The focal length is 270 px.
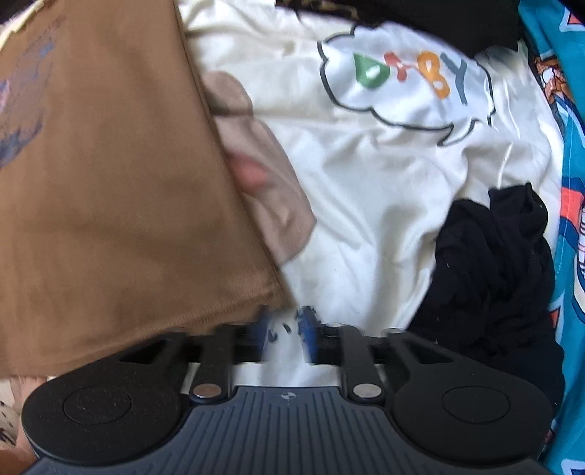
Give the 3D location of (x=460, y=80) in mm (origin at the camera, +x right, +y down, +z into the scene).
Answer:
(154, -151, 172)

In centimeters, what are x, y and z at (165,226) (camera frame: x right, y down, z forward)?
(-8.7, -1.6, 17.9)

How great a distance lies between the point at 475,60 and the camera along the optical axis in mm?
163

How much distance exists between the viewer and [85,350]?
0.185 metres

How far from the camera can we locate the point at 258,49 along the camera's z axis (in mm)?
177

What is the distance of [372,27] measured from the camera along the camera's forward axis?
0.167 m

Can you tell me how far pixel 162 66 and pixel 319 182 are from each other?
16.7 cm

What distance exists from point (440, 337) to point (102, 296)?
0.272 meters

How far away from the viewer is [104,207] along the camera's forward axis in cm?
18.0

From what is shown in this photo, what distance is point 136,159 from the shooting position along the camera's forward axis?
0.578 feet

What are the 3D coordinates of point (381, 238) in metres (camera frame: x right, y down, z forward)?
(0.060, -0.007, 0.170)

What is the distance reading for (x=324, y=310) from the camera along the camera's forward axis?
187 mm

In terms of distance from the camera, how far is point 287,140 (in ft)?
0.590

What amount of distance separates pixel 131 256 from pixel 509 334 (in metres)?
0.297

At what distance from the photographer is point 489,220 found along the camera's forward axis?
15.4 centimetres

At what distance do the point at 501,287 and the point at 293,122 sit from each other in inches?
7.71

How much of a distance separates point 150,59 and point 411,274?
279 mm

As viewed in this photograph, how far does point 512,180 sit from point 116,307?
1.147 ft
